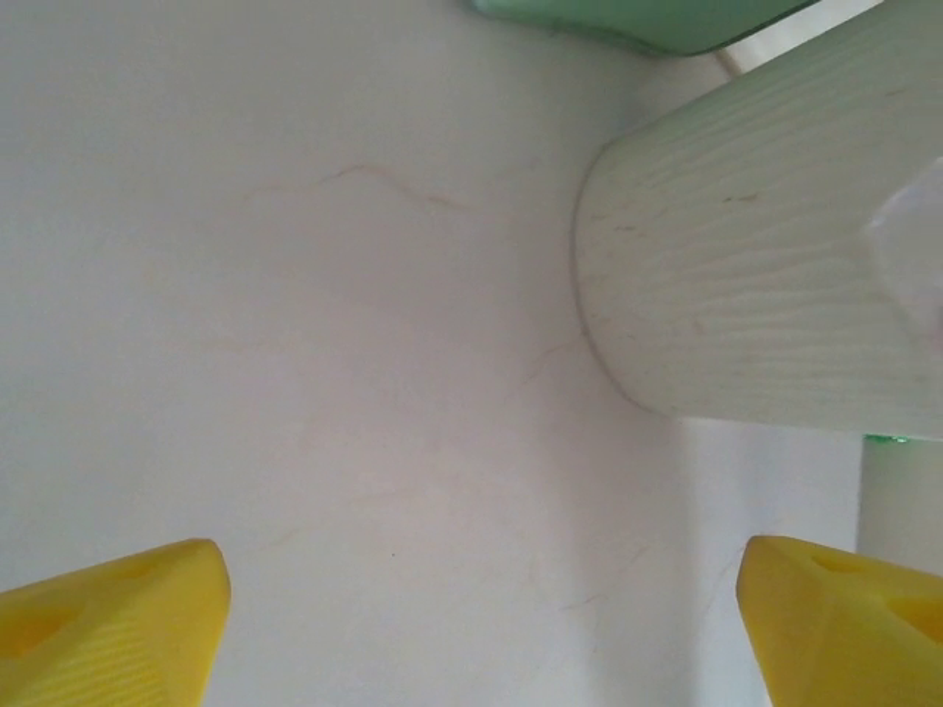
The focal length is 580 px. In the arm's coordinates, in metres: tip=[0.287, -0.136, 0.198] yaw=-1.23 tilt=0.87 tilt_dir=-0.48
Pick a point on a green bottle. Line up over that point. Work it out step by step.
Green bottle: at (685, 28)
Where the gripper would land: (186, 477)
Offset right in the image ≈ 0.296 m
Offset up in the image ≈ 0.288 m
Image right, in the arm's axes = (cos(yaw), sin(yaw)) = (cos(-1.23), sin(-1.23)) = (0.334, -0.942)
Image up, in the arm's axes = (-sin(yaw), cos(yaw)) = (0.942, 0.334)
Move = offset right · image right + offset up · image up = 0.296 · (0.334, -0.942) + 0.288 · (0.942, 0.334) = (0.370, -0.183) m
Target = tip + move = (0.287, -0.136) + (0.370, -0.183) = (0.657, -0.319) m
Length of the move = √(0.370² + (-0.183)²) = 0.413 m
Lined up to begin with (within 0.02 m)? 0.413 ≥ 0.02, so no
